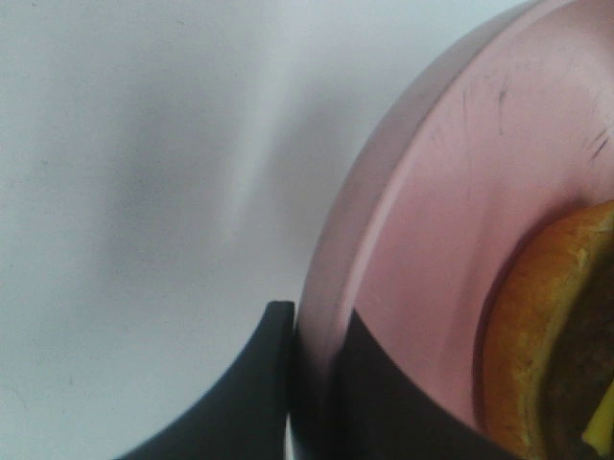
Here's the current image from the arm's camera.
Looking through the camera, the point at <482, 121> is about 5.2 inches away.
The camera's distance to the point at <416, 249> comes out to 5.2 inches.
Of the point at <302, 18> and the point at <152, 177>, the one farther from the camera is the point at <302, 18>.
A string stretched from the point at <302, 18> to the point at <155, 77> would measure 3.2 inches.
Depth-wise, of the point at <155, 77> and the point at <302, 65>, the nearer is the point at <155, 77>.
